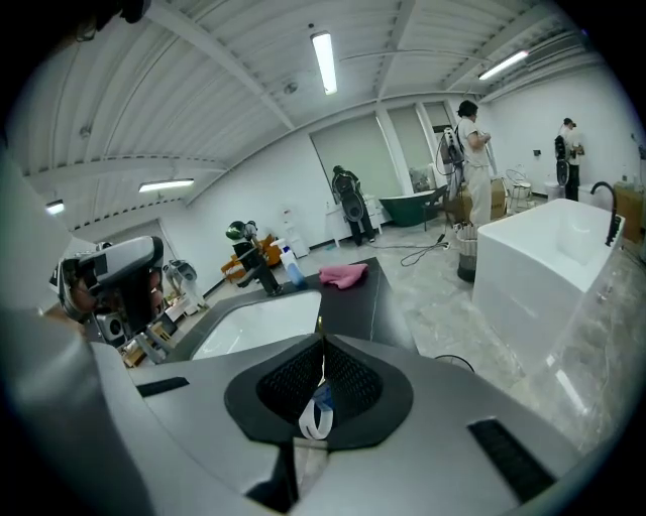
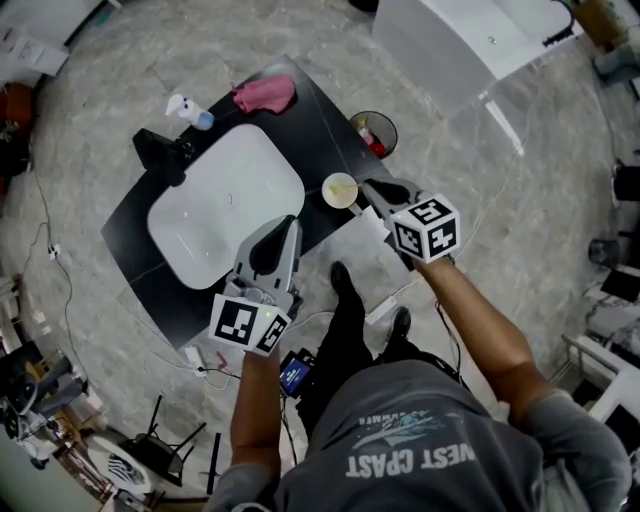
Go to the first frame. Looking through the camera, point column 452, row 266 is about 1.3 meters away.
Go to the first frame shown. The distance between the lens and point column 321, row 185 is 3.2 meters.
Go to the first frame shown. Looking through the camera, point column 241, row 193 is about 3.3 meters away.
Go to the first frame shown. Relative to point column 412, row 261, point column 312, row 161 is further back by 1.3 meters.
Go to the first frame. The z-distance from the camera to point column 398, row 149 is 2.7 meters.
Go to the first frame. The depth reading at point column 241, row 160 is 2.9 meters.
